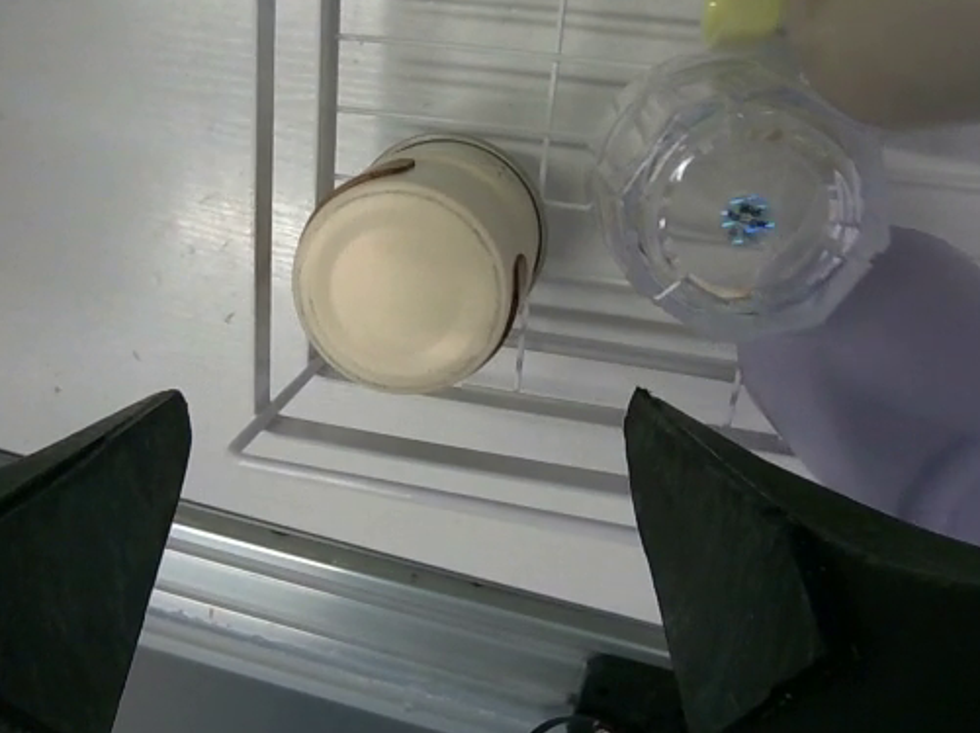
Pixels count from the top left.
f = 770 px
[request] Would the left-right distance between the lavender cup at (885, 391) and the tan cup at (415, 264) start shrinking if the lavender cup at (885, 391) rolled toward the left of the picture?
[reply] yes
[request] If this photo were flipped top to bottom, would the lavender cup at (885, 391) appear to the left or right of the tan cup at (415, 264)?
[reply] right
